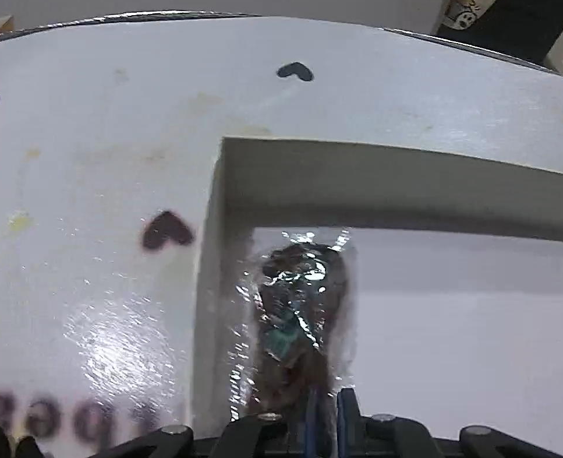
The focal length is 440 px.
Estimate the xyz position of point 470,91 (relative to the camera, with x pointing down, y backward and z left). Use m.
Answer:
(-0.128, -0.348, -0.163)

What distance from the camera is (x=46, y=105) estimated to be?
0.289 meters

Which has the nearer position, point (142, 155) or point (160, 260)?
point (160, 260)

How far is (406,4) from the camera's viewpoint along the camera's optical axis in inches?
37.29

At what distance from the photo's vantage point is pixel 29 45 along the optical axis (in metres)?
0.342

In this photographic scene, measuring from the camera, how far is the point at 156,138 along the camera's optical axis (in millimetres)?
272

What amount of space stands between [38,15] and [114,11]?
0.212m

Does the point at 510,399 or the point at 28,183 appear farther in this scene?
the point at 28,183

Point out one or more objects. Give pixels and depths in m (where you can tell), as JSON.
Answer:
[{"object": "shallow white box", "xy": [433, 180], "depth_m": 0.225}, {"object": "white worktop", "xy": [106, 117], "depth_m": 0.282}, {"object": "dark brown cord packet", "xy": [296, 314]}]

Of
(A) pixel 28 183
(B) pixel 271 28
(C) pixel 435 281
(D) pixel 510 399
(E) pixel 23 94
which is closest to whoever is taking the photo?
(D) pixel 510 399

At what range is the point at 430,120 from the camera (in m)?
0.313

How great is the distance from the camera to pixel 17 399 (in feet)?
0.552

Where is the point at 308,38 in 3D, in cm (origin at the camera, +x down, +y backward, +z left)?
(-17.3, -36.4, -2.0)

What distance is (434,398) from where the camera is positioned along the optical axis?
184mm

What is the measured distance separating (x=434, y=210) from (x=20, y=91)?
12.89 inches

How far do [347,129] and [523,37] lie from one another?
3.599ft

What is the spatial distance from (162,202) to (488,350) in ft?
0.643

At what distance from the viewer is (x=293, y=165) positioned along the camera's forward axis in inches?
8.41
